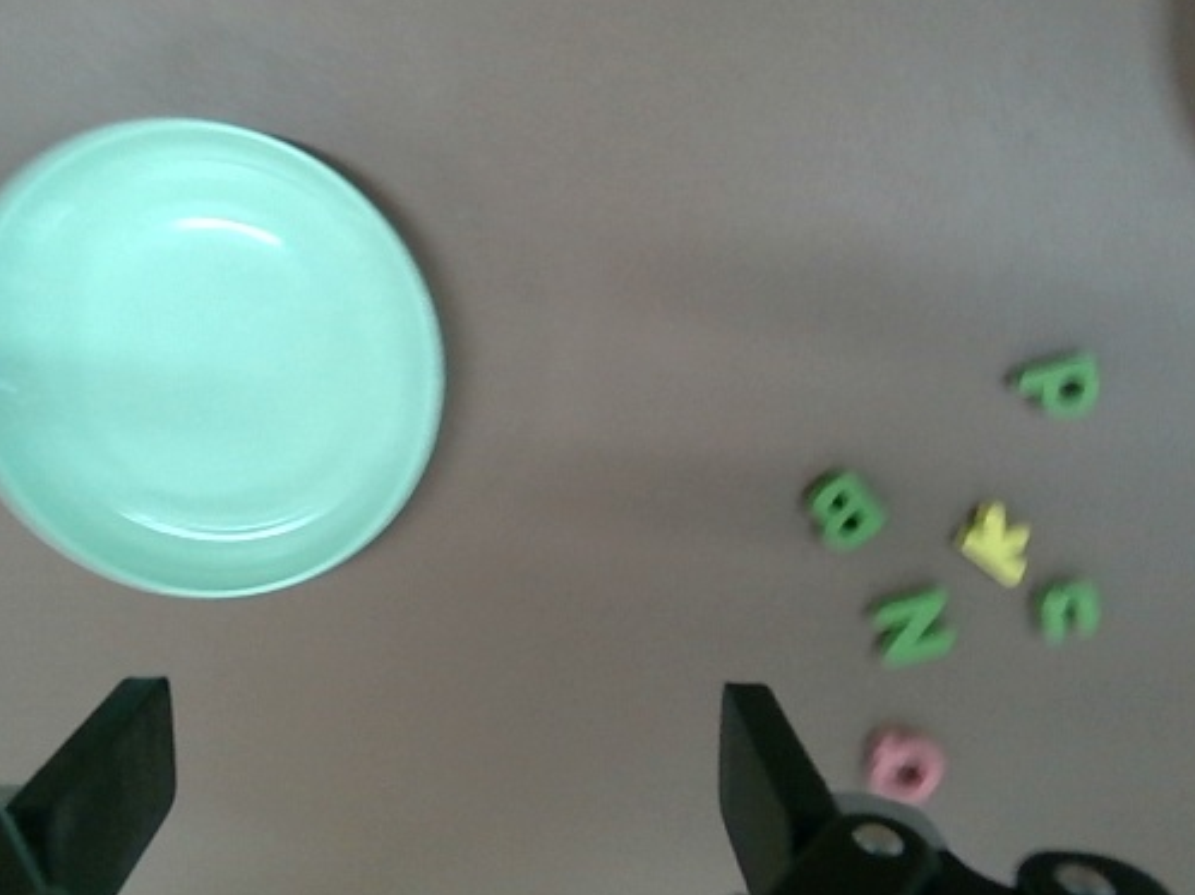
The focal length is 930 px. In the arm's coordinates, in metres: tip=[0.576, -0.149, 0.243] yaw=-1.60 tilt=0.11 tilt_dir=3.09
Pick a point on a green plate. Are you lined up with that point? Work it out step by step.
Green plate: pixel (195, 353)
Where the gripper would land: (481, 416)
Offset right in the image ≈ -0.121 m
Offset up in the image ≈ 0.030 m
Image right, in the arm's axes = (cos(yaw), sin(yaw)) = (cos(-1.60), sin(-1.60)) = (-0.029, -1.000)
Image up, in the arm's axes = (-sin(yaw), cos(yaw)) = (1.000, -0.029)
Move = offset right · image right + offset up · image up = -0.121 · (-0.029, -1.000) + 0.030 · (1.000, -0.029) = (0.034, 0.120) m
Goal = tip + move = (0.576, -0.149) + (0.034, 0.120) = (0.610, -0.029) m
Distance to move = √(0.034² + 0.120²) = 0.125 m
Lined up (within 0.02 m)? 0.125 ≥ 0.02, so no
